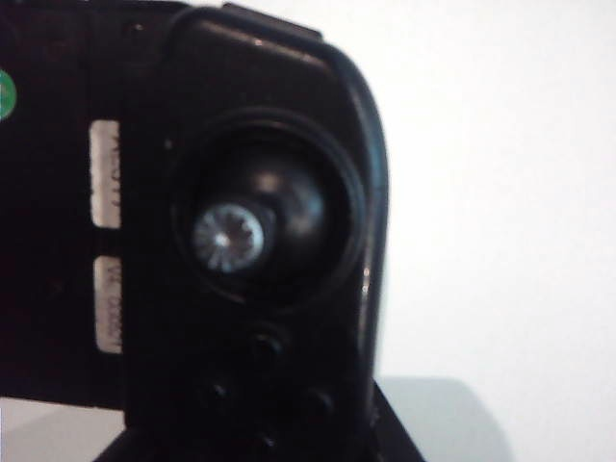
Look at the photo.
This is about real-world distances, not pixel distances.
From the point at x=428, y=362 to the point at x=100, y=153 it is 9 centimetres.
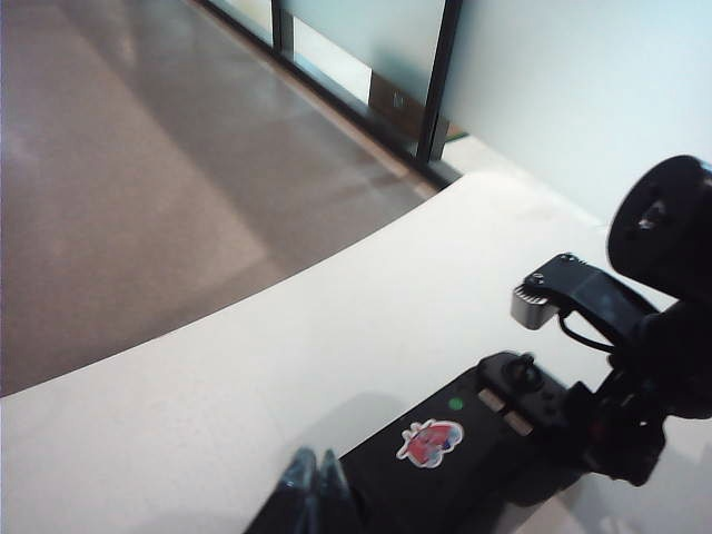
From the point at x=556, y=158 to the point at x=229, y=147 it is 114 centimetres.
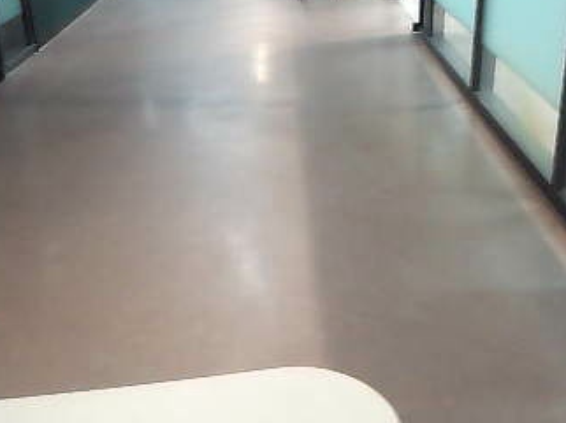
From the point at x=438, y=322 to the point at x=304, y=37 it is 267 centimetres.
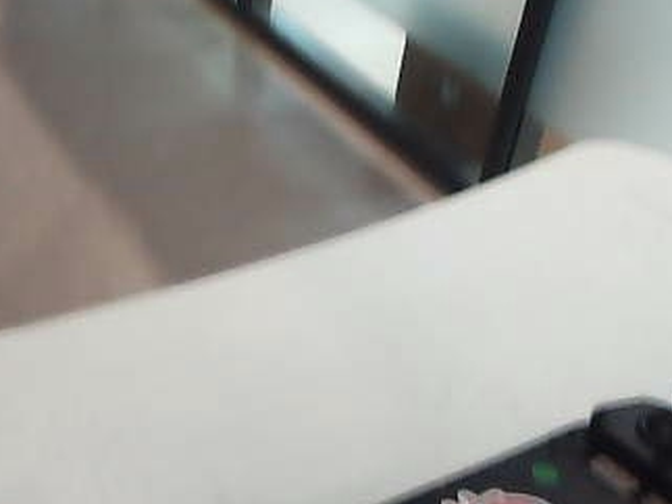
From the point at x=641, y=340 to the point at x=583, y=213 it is 12 centimetres.
